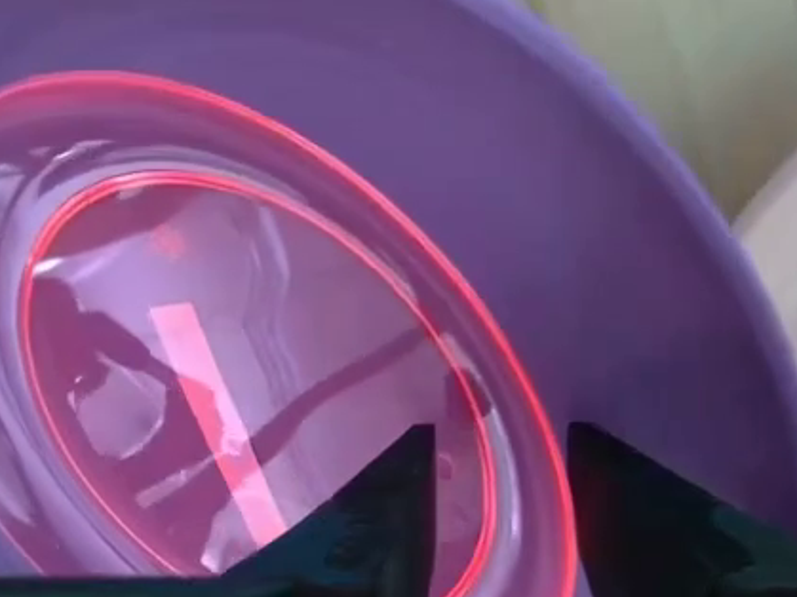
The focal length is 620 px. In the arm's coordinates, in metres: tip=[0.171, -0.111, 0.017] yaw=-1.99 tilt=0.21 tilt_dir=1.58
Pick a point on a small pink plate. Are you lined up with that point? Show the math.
Small pink plate: pixel (227, 375)
Where the gripper would land: (512, 429)
Error right in the image ≈ -0.060 m
Error up in the image ≈ 0.002 m
Image right, in the arm's axes = (cos(yaw), sin(yaw)) = (cos(-1.99), sin(-1.99)) = (-0.407, -0.913)
Image up, in the arm's axes = (-sin(yaw), cos(yaw)) = (0.913, -0.407)
Move = error right · image right + error up · image up = -0.060 · (-0.407, -0.913) + 0.002 · (0.913, -0.407) = (0.026, 0.054) m
Target = tip + move = (0.171, -0.111) + (0.026, 0.054) = (0.197, -0.057) m
Distance to move = √(0.026² + 0.054²) = 0.060 m
Lined up (within 0.02 m)? 0.060 ≥ 0.02, so no
